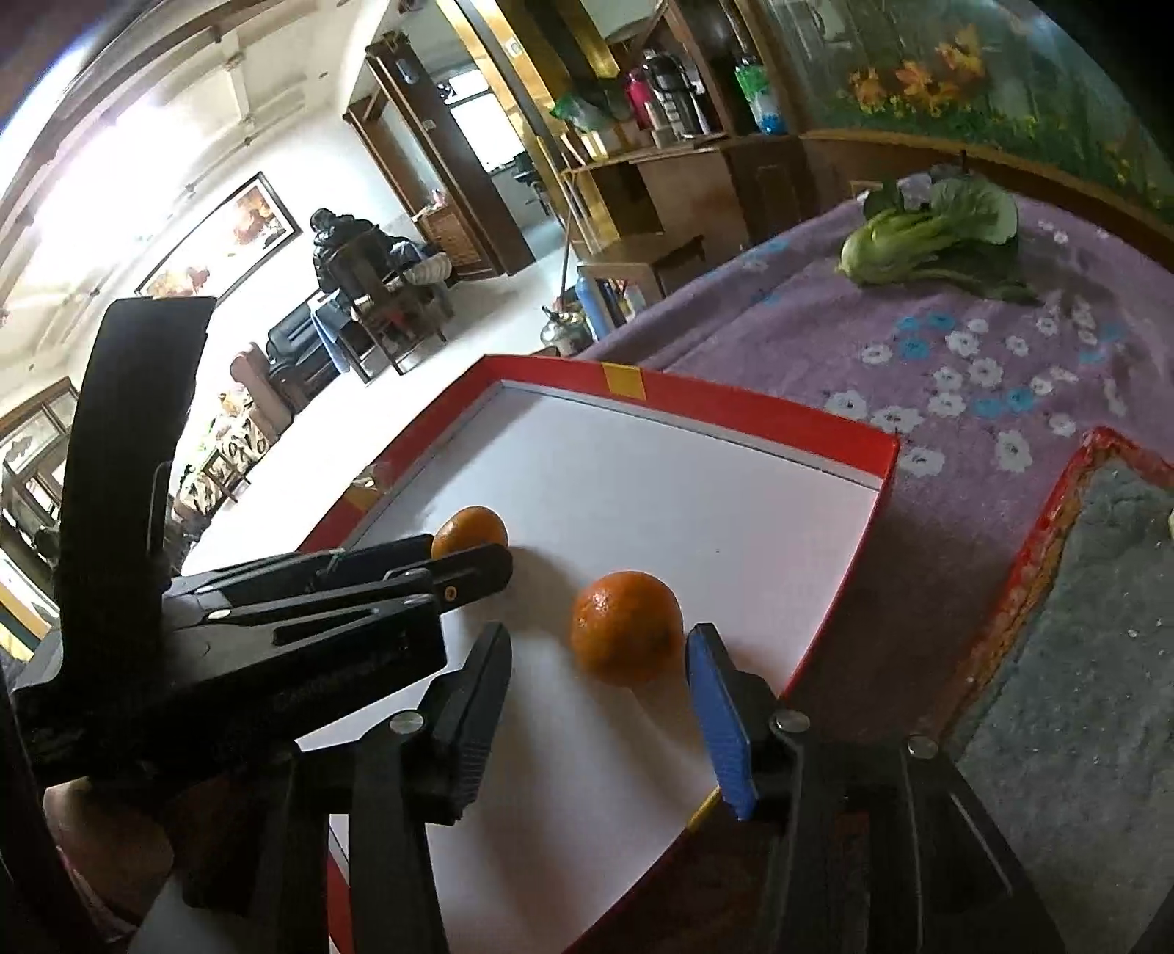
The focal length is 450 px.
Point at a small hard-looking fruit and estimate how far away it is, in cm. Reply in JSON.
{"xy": [625, 621], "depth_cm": 12.2}
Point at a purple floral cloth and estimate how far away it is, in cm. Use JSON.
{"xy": [952, 525], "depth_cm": 13.7}
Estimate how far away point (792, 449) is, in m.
0.169
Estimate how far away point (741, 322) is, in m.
0.272
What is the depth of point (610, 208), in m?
1.685
